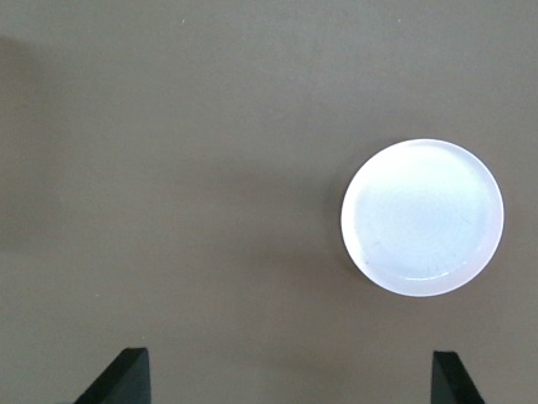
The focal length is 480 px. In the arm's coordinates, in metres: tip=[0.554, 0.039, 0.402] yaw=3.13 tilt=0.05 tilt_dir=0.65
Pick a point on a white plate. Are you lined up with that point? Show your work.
White plate: at (421, 213)
Spot straight below the gripper: (328, 187)
Offset right in the picture ~ 0.109 m
Offset up in the picture ~ -0.030 m
Picture right, in the arm's axes = (cos(yaw), sin(yaw)) = (cos(3.13), sin(3.13)) = (-1.000, 0.012)
Picture up, in the arm's axes = (-sin(yaw), cos(yaw)) = (-0.012, -1.000)
Move = offset right * picture right + offset up * picture up = 0.109 * (-1.000, 0.012) + (-0.030) * (-0.012, -1.000) = (-0.109, 0.031) m
Target = tip + move = (0.554, 0.039) + (-0.109, 0.031) = (0.445, 0.070) m
Distance to move = sqrt((-0.109)**2 + 0.031**2) = 0.113 m
Lined up (within 0.02 m)? 0.113 >= 0.02, so no
